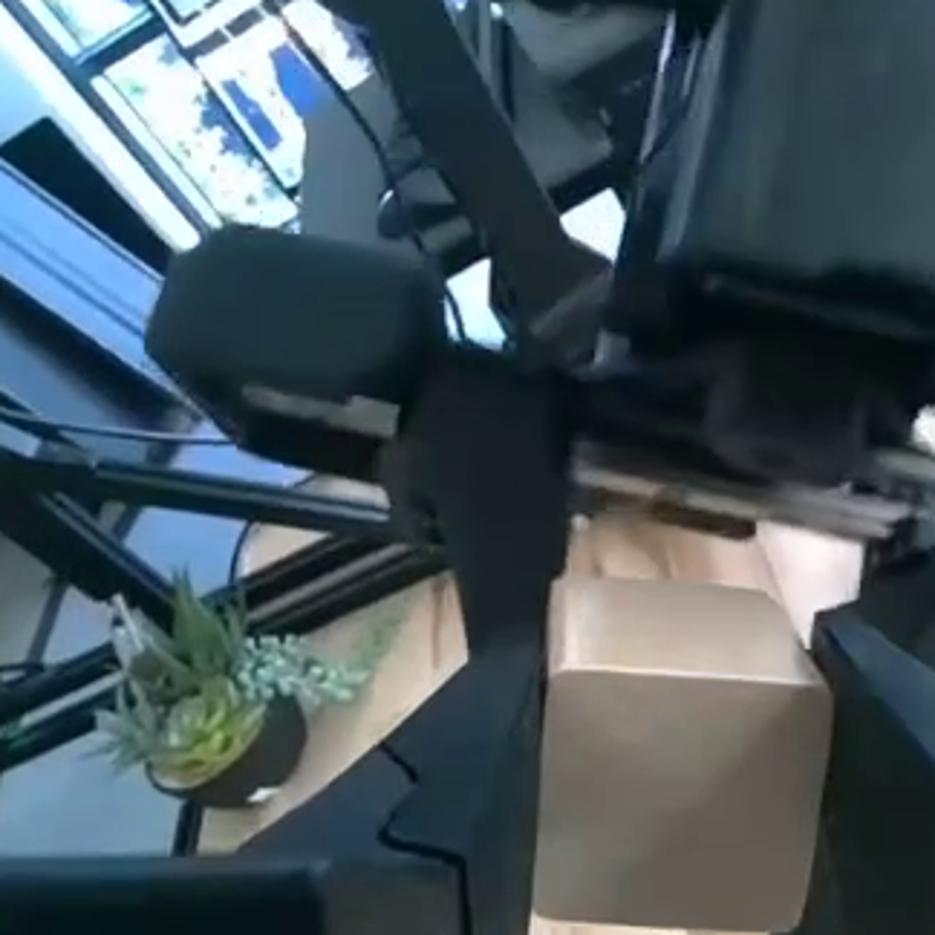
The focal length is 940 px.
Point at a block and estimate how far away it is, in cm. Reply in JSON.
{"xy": [685, 734], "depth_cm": 9.6}
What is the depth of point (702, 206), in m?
0.113
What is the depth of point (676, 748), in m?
0.097
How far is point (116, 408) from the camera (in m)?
2.971
